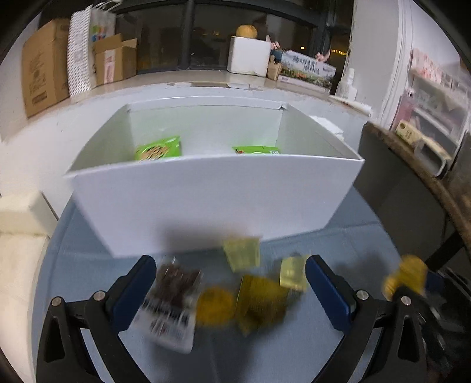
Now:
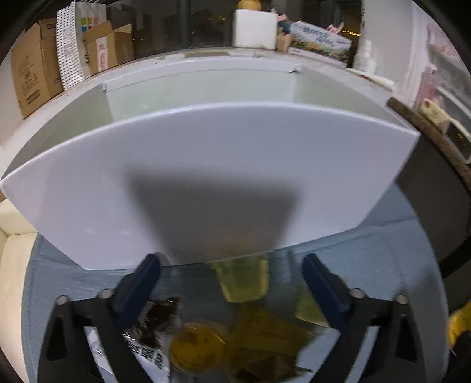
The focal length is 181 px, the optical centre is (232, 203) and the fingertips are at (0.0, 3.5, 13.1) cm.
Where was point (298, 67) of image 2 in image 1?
[284, 105]
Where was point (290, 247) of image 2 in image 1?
[274, 239]
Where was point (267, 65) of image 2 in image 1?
[260, 103]
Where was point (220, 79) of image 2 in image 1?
[223, 112]
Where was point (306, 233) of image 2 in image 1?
[284, 229]
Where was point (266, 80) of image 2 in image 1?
[259, 115]
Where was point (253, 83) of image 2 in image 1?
[248, 117]
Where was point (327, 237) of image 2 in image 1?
[301, 233]
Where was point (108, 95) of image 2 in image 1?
[130, 115]
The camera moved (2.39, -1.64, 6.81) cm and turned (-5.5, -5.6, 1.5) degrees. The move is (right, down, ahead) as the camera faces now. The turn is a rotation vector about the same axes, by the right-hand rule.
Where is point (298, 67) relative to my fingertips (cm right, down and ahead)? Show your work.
Match in image 1: (284, 105)
Lens distortion: too large to triangulate
Depth by eye ≈ 19.5 cm
Right of the camera ≈ 9.6 cm
Down from the camera ≈ -19.7 cm
Offset = (right, down, depth) - fingertips = (9.6, -19.7, 19.5) - (0.0, 3.5, 13.1) = (9.6, -23.2, 6.4) cm
Between the fingers? no
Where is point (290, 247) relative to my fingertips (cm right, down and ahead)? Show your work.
Match in image 1: (274, 239)
Lens distortion: too large to triangulate
Depth by eye ≈ 15.0 cm
Right of the camera ≈ 5.1 cm
Down from the camera ≈ 3.8 cm
Offset = (right, down, depth) - fingertips = (5.1, 3.8, 15.0) - (0.0, 3.5, 13.1) = (5.1, 0.3, 1.9) cm
Between the fingers? no
